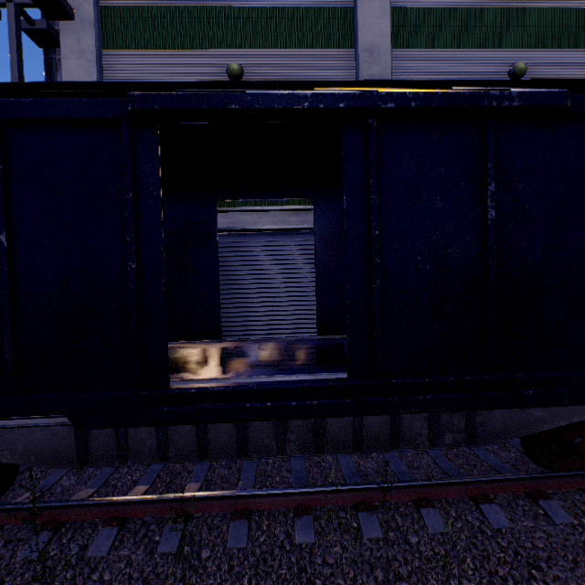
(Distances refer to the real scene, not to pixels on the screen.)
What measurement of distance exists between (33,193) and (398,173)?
13.1ft

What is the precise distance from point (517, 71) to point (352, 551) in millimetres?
11818

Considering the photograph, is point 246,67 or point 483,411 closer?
point 483,411

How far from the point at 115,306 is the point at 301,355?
2686 millimetres

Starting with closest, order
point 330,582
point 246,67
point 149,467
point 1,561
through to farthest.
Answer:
point 330,582 → point 1,561 → point 149,467 → point 246,67

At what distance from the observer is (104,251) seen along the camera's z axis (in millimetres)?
3195

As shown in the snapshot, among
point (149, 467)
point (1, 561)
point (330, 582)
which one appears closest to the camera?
point (330, 582)

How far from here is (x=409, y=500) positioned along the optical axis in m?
3.78

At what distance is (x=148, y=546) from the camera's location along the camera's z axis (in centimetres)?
326

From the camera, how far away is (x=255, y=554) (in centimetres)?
315

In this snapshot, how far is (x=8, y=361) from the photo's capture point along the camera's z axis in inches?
124

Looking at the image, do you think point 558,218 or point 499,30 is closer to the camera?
point 558,218

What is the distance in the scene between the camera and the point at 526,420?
11.8 feet

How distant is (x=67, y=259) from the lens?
3.18m

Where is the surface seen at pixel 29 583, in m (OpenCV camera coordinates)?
(-2.63, 2.92, 2.93)

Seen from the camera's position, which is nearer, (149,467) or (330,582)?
(330,582)

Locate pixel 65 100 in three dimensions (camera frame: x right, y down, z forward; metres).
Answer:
(-2.39, -2.02, 3.07)

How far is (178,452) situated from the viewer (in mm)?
3443

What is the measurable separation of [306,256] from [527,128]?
5822mm

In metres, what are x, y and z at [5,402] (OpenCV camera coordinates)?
(-3.12, 1.19, 3.17)

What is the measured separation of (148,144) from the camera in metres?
3.18

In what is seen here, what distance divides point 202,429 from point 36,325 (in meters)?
2.15

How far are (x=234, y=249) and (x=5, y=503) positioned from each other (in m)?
6.53
